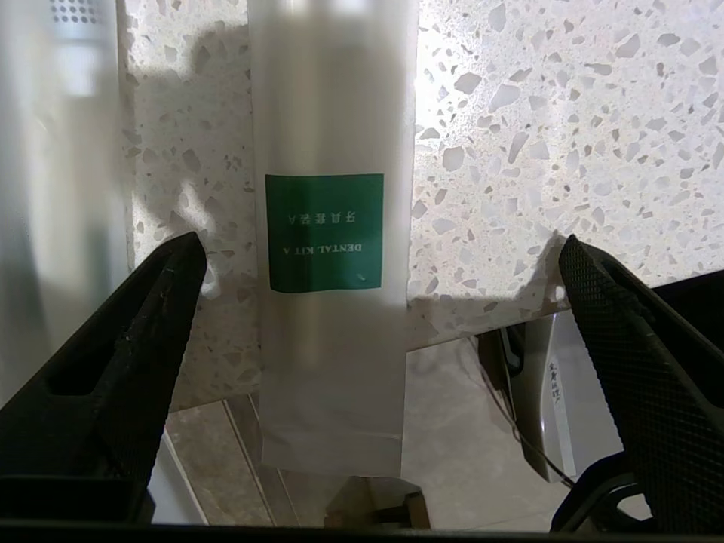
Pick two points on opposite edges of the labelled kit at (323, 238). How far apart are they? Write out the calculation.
Real size ≈ 3.6 cm
Endpoints: (257, 238), (409, 238)
Size in the image = 409 - 257 = 152 px
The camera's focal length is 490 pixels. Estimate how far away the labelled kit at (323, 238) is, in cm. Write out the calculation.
Distance = focal length * real size / size in the image = 490 * 3.6 / 152 = 11.6 cm
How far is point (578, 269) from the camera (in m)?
0.114
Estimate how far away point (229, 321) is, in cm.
13.4
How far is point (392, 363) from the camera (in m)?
0.131
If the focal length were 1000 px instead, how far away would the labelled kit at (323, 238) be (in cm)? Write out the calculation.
Distance = focal length * real size / size in the image = 1000 * 3.6 / 152 = 23.7 cm
